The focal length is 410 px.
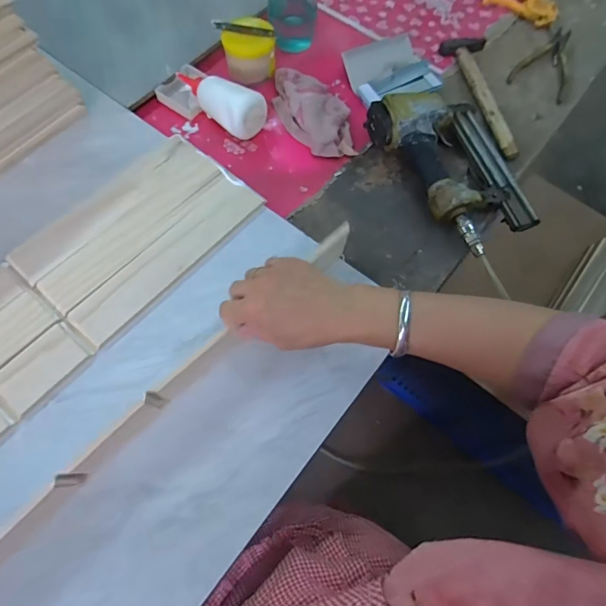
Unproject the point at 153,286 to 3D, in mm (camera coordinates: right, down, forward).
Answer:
(-178, -20, 493)

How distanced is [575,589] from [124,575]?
0.370 meters

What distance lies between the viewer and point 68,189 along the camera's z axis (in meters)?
0.543

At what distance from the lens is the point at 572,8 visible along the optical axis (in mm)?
766

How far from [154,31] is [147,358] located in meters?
0.564

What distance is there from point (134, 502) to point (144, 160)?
426mm

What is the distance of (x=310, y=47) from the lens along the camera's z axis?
2.292 ft

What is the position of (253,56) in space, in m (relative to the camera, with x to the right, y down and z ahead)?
(-0.075, -0.373, 0.627)

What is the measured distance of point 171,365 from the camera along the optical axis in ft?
1.510

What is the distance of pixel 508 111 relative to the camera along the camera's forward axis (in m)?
0.651

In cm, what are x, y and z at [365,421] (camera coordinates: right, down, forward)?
(16.8, 32.0, 111.3)

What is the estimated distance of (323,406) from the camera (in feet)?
1.468

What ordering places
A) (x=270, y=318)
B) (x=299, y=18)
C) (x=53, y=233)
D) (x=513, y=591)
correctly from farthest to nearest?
(x=299, y=18), (x=53, y=233), (x=270, y=318), (x=513, y=591)

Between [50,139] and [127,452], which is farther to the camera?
[50,139]

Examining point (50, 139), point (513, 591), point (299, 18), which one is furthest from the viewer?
point (299, 18)

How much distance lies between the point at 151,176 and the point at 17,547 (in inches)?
17.06

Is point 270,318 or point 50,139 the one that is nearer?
point 270,318

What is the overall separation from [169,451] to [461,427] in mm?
827

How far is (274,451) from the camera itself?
433mm

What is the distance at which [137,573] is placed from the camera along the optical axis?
385mm

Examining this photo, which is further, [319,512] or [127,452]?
[319,512]

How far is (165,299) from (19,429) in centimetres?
19.8

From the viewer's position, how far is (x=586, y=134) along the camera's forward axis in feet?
4.529
